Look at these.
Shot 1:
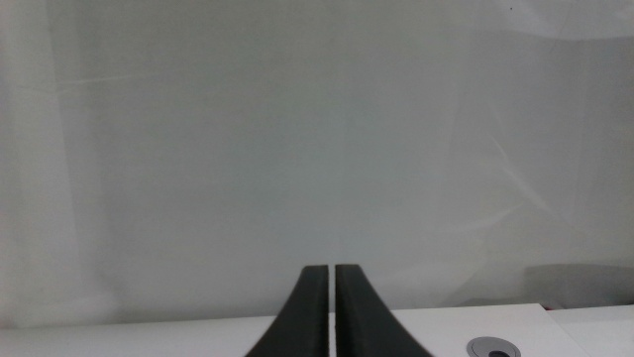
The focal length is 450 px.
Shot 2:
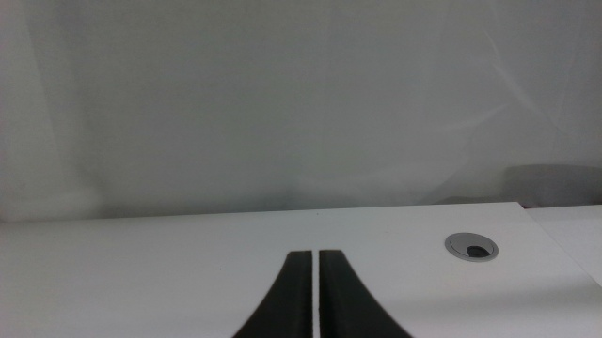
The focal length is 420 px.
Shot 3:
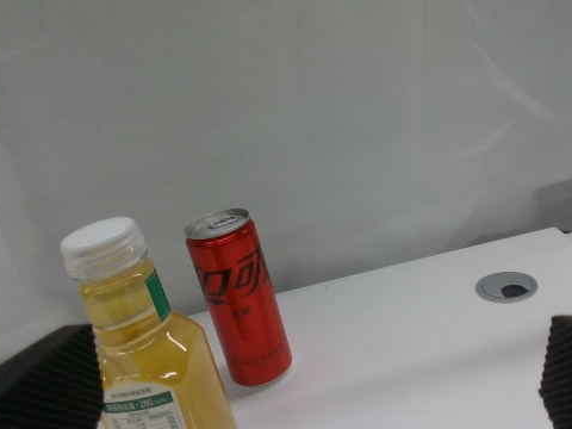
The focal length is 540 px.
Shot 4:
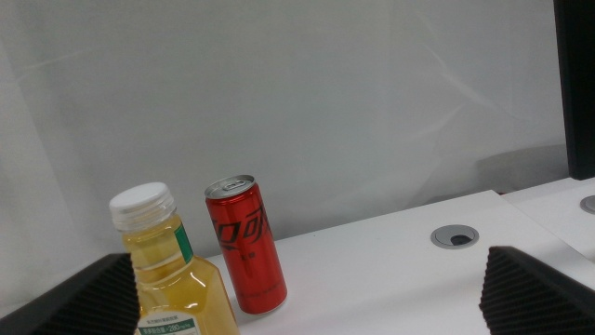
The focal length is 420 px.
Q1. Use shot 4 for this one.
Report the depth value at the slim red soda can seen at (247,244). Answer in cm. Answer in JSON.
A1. {"result_cm": 43.0}

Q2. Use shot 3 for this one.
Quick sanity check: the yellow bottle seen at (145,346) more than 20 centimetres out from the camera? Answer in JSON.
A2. {"result": true}

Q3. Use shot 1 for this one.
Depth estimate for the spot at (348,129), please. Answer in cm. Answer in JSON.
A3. {"result_cm": 56.6}

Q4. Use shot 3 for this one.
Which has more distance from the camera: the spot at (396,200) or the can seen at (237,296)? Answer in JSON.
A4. {"result": "spot at (396,200)"}

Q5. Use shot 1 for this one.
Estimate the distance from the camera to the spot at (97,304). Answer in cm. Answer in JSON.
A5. {"result_cm": 60.1}

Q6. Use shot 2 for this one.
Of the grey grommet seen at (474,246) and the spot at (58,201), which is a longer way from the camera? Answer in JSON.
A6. {"result": "spot at (58,201)"}

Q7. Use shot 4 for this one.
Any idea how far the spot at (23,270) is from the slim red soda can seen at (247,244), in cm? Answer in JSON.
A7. {"result_cm": 39.1}

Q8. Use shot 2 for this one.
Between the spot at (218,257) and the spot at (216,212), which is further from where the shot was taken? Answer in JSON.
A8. {"result": "spot at (216,212)"}

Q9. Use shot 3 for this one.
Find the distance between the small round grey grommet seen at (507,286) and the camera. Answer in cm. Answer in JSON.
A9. {"result_cm": 52.5}

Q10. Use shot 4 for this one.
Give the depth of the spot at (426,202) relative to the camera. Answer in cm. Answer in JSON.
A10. {"result_cm": 67.6}

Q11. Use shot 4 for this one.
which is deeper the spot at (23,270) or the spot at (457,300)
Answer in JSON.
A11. {"result": "spot at (23,270)"}

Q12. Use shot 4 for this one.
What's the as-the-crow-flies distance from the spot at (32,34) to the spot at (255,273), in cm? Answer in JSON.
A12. {"result_cm": 39.6}

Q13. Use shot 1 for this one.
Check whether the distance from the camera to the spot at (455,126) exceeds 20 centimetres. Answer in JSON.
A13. {"result": true}

